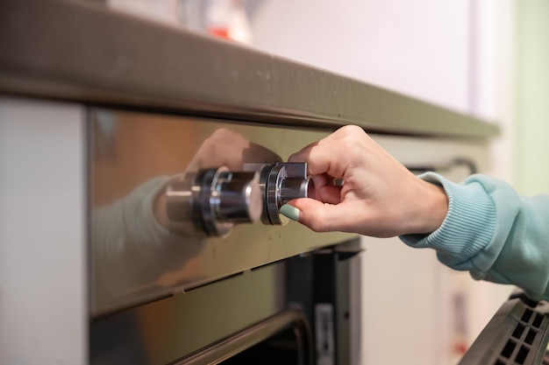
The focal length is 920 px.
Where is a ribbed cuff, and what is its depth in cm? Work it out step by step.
Pixel: (459, 224)
Opposite edges: (447, 265), (472, 181)
Size in pixels = √((472 − 447)² + (265 − 181)²) = 88 px
Real size ≈ 9.5 cm
Depth = focal length × real size ÷ size in pixels = 920 × 9.5 ÷ 88 = 99.3 cm
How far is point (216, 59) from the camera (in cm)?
72.3
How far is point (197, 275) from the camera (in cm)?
76.1
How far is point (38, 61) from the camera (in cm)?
60.5
